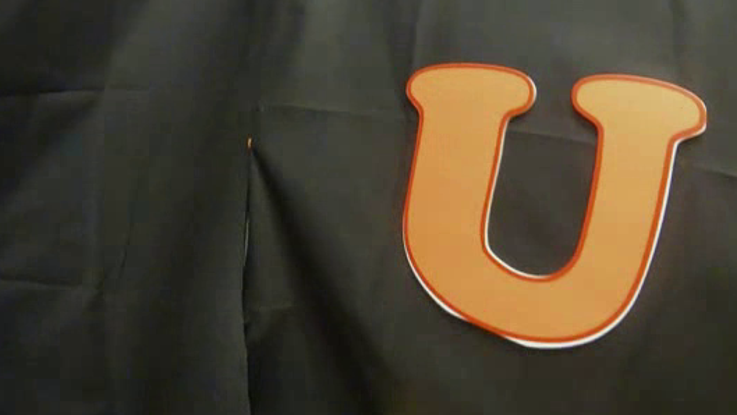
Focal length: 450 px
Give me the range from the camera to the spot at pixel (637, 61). 12.7 inches.
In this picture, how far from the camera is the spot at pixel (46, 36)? 18.8 inches.
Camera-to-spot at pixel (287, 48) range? 23.7 inches.
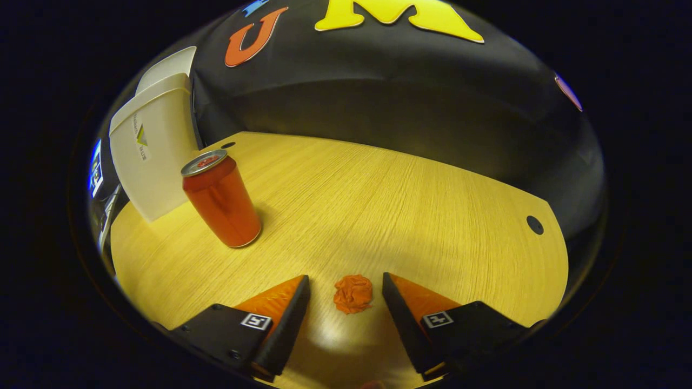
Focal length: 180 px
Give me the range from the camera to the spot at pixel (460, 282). 5.4 inches.
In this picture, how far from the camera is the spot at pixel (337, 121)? 15.0 inches.
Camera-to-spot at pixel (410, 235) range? 7.6 inches.
